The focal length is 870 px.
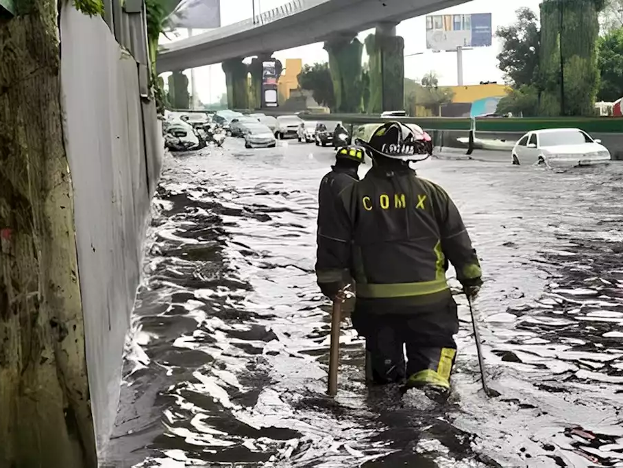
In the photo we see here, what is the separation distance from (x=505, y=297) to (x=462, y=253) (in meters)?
3.69

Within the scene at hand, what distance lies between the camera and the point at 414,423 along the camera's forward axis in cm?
490

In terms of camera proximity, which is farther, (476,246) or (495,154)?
(495,154)

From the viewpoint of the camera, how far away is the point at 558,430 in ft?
15.7

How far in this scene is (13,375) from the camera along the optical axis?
3741 mm

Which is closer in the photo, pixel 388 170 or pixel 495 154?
pixel 388 170

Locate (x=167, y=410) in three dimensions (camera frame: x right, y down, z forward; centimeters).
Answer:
(-87, 107, 530)

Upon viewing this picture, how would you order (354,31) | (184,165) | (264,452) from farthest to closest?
1. (354,31)
2. (184,165)
3. (264,452)

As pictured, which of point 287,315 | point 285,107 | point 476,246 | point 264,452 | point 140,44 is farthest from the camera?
point 285,107

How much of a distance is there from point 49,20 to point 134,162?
24.5ft

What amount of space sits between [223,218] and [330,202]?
9123 millimetres

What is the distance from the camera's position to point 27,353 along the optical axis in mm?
3757

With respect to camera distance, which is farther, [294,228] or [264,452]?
[294,228]

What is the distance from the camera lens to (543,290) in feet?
29.2

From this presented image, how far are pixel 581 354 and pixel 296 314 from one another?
273 cm

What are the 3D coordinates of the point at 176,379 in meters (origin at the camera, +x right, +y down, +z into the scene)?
(-0.92, 1.00, 5.97)

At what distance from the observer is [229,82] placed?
7259 cm

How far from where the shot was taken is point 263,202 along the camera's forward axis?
18.7m

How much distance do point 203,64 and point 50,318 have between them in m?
69.7

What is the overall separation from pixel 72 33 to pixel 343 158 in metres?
3.18

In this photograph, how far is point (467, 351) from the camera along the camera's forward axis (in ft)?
21.9

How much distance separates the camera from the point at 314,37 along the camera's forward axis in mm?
51108

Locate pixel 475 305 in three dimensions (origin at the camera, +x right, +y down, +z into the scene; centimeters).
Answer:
(160, 70, 843)
